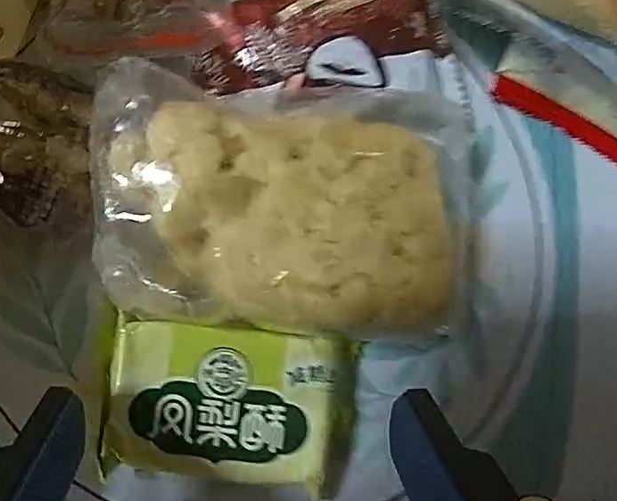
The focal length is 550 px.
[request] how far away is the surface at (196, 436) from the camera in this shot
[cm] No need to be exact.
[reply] About 12 centimetres.
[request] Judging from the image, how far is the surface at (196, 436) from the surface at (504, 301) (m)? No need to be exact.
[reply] About 0.10 metres.
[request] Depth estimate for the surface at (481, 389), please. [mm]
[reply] About 153 millimetres.
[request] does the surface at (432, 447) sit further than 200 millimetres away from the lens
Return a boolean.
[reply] False
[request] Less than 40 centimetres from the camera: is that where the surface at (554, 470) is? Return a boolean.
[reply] True
